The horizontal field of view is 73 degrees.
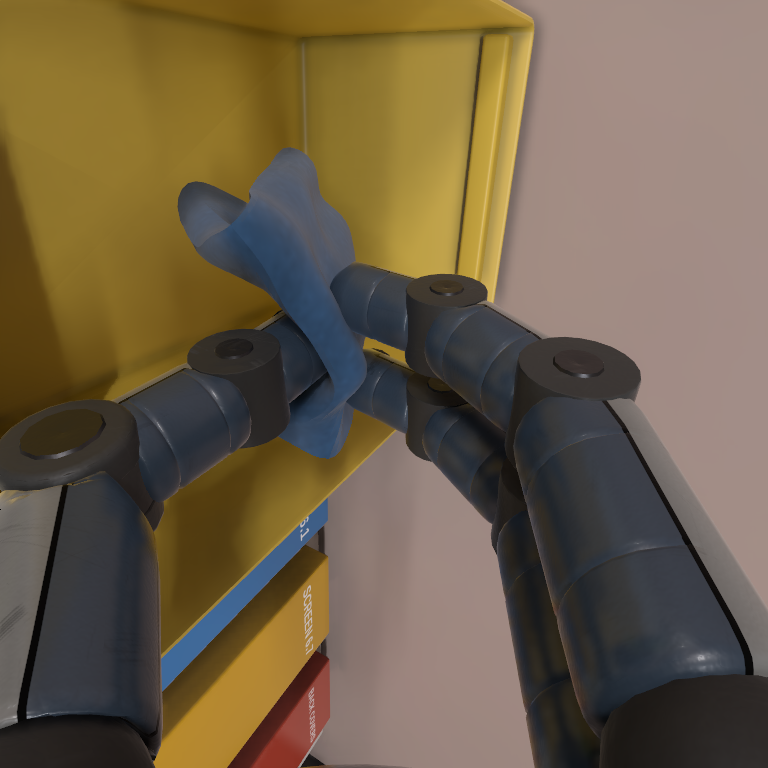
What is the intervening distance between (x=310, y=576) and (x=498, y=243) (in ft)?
0.875

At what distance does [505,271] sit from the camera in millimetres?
277

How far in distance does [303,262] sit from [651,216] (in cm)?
19.6

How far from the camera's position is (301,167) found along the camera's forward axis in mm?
140

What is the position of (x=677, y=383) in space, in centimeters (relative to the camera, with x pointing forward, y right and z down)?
(25.6, 14.5, 0.0)

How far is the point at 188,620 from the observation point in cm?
12.6

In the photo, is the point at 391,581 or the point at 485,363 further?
the point at 391,581

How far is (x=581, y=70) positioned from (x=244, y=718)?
422 mm

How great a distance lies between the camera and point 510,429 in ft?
0.273

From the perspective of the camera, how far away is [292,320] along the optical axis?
0.107 metres

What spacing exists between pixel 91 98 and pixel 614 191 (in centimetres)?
21.8

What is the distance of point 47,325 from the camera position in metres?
0.196

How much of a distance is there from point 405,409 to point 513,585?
48 millimetres

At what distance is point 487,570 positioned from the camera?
1.212 feet

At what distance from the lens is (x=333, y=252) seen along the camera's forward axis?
13.5cm

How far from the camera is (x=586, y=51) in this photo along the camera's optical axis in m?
0.222

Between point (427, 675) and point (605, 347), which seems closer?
point (605, 347)

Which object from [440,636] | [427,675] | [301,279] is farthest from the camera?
[427,675]

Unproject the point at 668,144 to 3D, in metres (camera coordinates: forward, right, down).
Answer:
(0.220, 0.121, -0.102)

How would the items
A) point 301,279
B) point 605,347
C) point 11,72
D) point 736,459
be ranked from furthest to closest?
point 736,459 → point 11,72 → point 301,279 → point 605,347

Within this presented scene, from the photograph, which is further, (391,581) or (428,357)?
(391,581)

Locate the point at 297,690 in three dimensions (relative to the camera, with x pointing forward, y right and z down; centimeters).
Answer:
(43.0, -7.2, 25.4)

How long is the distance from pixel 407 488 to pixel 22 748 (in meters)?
0.338
